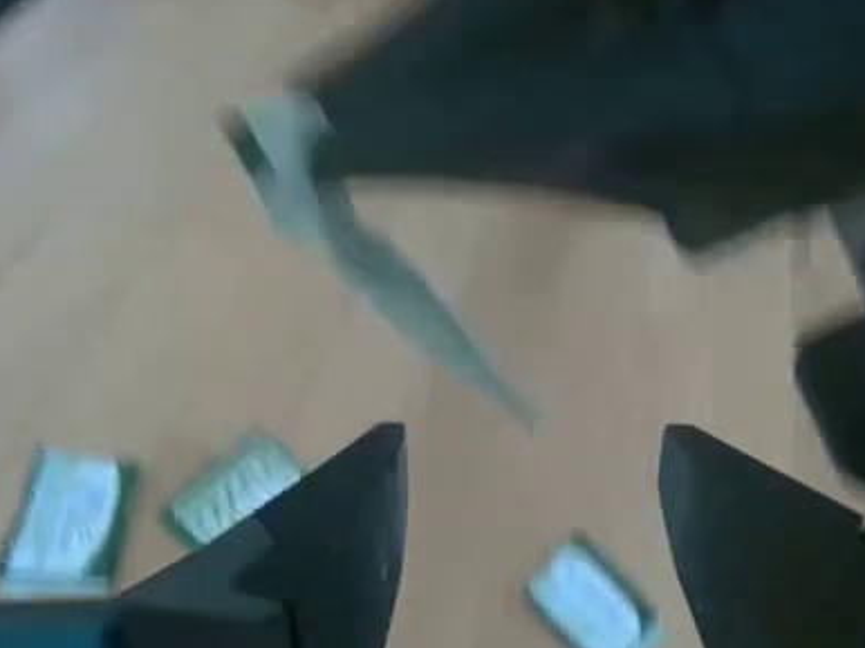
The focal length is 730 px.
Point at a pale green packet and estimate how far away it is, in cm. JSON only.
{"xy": [254, 471], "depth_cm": 29.3}
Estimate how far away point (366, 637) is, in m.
0.087
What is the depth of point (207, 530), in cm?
27.6
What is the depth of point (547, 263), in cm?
39.9
